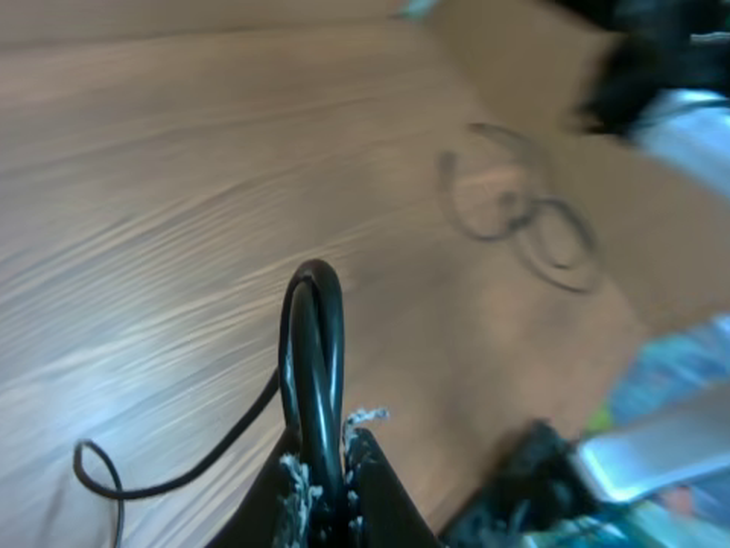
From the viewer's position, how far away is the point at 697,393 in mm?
393

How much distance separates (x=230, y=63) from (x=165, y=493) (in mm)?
593

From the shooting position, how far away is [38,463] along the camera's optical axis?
406 millimetres

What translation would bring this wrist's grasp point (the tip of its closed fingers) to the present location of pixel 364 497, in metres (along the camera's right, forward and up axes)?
(0.006, -0.029, 0.004)

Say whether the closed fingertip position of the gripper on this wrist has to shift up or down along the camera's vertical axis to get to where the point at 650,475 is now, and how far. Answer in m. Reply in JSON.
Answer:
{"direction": "down", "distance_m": 0.134}

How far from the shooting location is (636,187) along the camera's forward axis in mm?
911

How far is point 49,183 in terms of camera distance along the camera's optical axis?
1.684 feet

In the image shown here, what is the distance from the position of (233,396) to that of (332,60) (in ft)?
2.00

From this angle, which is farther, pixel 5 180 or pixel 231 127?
pixel 231 127

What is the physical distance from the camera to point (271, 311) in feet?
1.91

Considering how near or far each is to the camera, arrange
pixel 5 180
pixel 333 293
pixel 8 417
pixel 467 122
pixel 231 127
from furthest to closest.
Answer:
1. pixel 467 122
2. pixel 231 127
3. pixel 5 180
4. pixel 8 417
5. pixel 333 293

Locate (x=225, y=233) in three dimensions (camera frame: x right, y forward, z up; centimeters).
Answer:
(-17.1, 59.7, 4.9)

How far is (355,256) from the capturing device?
2.247 ft

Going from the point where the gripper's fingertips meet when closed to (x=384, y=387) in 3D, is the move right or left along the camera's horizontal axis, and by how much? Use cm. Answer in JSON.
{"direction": "right", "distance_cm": 2.9}

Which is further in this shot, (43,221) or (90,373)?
(43,221)

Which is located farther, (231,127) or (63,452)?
(231,127)

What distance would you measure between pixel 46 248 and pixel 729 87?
23.53 inches

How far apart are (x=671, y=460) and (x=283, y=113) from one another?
2.070ft

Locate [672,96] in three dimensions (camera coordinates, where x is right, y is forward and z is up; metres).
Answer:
(0.222, 0.367, 0.128)

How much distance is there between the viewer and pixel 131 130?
593 millimetres

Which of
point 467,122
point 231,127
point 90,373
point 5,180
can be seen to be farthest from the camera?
point 467,122

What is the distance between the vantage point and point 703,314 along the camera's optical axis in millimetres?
912

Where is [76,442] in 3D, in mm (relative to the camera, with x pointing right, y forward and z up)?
(-259, 426, -151)

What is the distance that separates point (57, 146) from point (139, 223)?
12.5 cm

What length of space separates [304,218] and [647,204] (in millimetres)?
636

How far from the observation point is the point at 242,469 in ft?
1.61

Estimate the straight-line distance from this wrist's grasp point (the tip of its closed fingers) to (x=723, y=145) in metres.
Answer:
0.38
